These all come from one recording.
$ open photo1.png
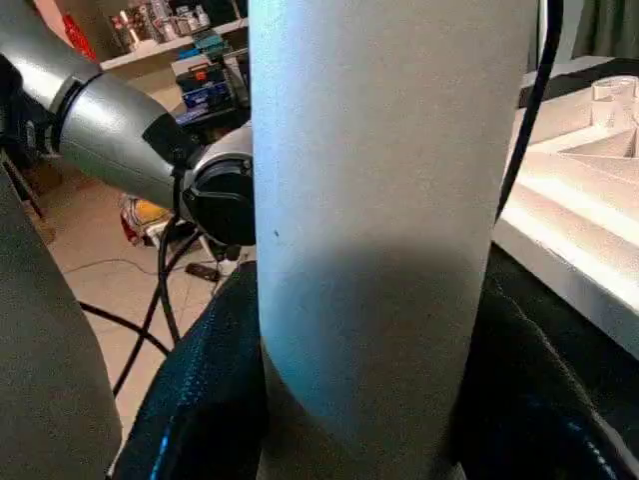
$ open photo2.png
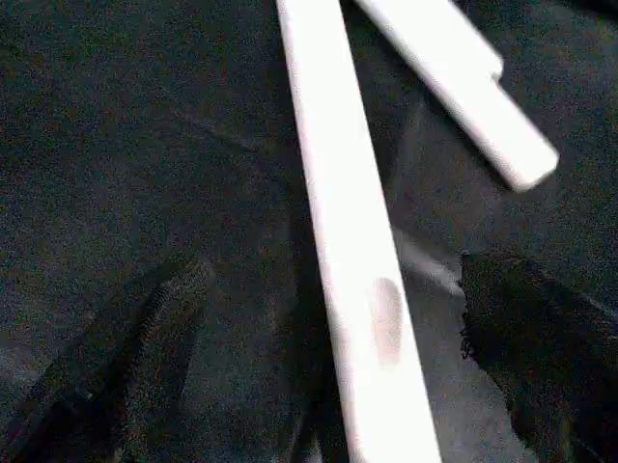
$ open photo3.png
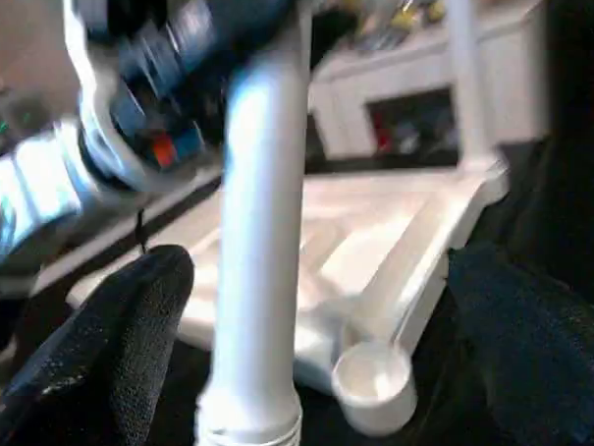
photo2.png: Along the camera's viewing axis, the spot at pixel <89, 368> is 2.4 inches out.
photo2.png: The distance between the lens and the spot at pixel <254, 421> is 5.3 inches.
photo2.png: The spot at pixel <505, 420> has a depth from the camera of 5.9 inches.
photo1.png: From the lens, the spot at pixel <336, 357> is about 2.5 inches away.
